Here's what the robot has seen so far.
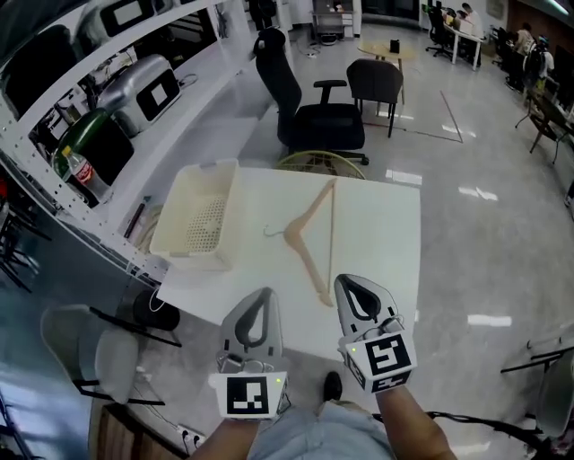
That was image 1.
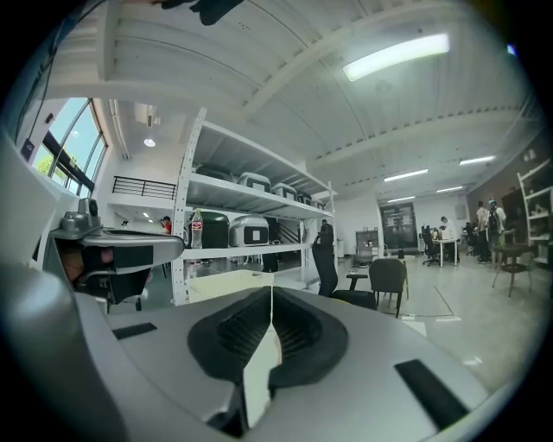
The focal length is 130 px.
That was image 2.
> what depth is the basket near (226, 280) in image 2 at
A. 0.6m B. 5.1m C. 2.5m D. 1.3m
A. 0.6m
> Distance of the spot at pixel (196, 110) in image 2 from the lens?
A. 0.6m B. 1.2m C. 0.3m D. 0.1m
B. 1.2m
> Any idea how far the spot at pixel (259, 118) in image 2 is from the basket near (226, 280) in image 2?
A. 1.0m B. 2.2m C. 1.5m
B. 2.2m
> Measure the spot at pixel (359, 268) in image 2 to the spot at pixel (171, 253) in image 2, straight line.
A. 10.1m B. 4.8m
B. 4.8m
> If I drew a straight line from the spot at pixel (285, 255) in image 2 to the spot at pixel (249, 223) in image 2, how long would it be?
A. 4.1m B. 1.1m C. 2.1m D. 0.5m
A. 4.1m
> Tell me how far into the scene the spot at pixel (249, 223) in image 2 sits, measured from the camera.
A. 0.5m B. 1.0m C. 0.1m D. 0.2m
B. 1.0m
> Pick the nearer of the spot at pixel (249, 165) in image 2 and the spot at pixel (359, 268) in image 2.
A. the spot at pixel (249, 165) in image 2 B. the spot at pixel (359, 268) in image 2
A. the spot at pixel (249, 165) in image 2
